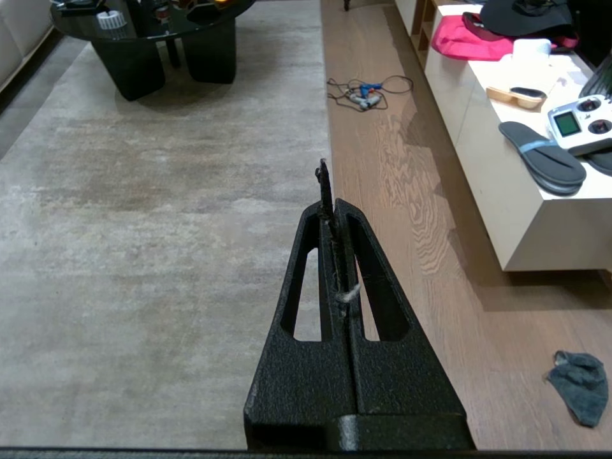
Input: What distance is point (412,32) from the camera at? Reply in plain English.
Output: Looking through the camera, point (412,32) is about 2.26m away.
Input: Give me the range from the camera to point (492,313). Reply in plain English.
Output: In camera coordinates, point (492,313) has a depth of 1.22m.
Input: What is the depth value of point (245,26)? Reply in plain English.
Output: In this image, the depth of point (245,26) is roughly 2.50m.
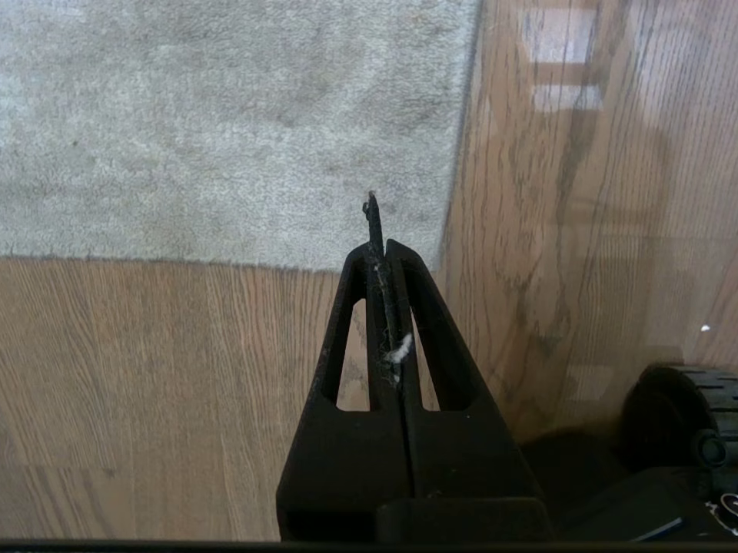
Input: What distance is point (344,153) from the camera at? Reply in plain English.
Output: Looking through the camera, point (344,153) is about 0.43m away.
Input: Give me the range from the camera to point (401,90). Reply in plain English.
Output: In camera coordinates, point (401,90) has a depth of 0.41m.
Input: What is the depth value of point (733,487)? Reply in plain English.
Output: In this image, the depth of point (733,487) is roughly 0.37m.
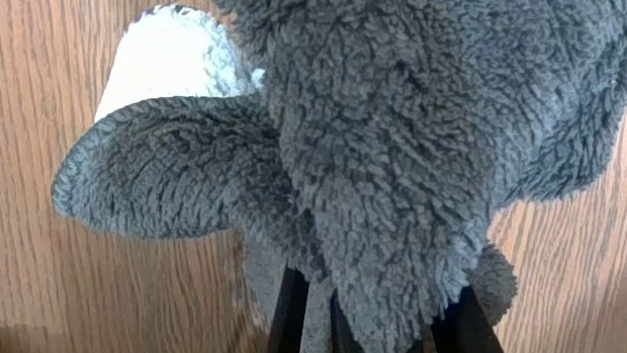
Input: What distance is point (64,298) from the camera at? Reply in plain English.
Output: Looking through the camera, point (64,298) is about 0.50m away.
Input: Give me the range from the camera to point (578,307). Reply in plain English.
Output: In camera coordinates, point (578,307) has a depth of 0.50m.
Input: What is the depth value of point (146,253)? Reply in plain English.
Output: In this image, the depth of point (146,253) is roughly 0.49m.
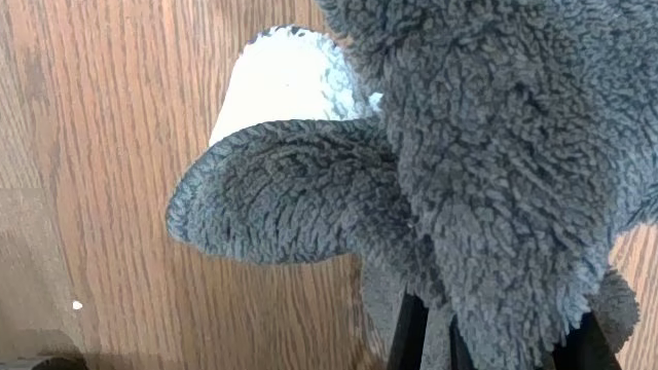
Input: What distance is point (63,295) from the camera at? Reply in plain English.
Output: Looking through the camera, point (63,295) is about 0.53m away.
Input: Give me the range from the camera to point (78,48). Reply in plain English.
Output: In camera coordinates, point (78,48) has a depth of 0.47m.
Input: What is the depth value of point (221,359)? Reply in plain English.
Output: In this image, the depth of point (221,359) is roughly 0.53m.
